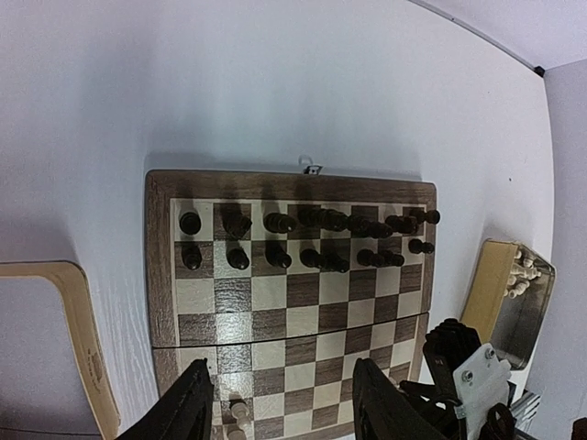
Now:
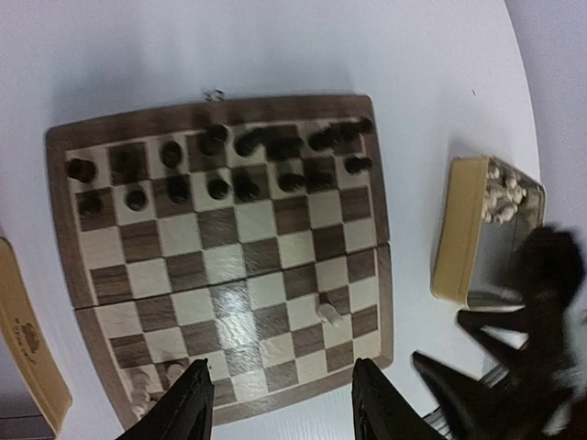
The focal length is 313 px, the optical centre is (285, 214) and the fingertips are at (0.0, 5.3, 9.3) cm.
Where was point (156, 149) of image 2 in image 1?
[260, 213]
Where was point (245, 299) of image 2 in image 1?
[312, 351]
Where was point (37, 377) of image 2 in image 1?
[101, 406]
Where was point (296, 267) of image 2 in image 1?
[358, 327]
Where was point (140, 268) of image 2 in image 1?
[228, 318]
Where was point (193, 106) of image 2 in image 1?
[299, 178]
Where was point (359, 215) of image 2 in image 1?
[411, 288]
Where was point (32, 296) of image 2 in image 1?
[101, 330]
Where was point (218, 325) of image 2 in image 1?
[285, 372]
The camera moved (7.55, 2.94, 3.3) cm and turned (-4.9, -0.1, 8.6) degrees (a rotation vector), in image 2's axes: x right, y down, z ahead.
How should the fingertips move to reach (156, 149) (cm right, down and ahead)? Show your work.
Match in image 1: (260, 213)
Lens distortion: too large to triangulate
Depth ~ 21.9 cm
Right of the camera ~ -9.7 cm
Down from the camera ~ -4.9 cm
Offset = (right, down, depth) - fingertips = (-9.7, -4.9, 21.9) - (0.0, 5.3, 9.3) = (-9.7, -10.2, 12.6) cm
Between the fingers? no
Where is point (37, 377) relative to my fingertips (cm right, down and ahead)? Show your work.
Match in image 1: (101, 406)
Lens distortion: too large to triangulate
Depth ~ 17.6 cm
Right of the camera ~ -20.4 cm
Down from the camera ~ 13.3 cm
Offset = (right, down, depth) - fingertips = (-20.4, 13.3, 17.6) - (0.0, 5.3, 9.3) = (-20.4, 8.0, 8.3) cm
Between the fingers? no
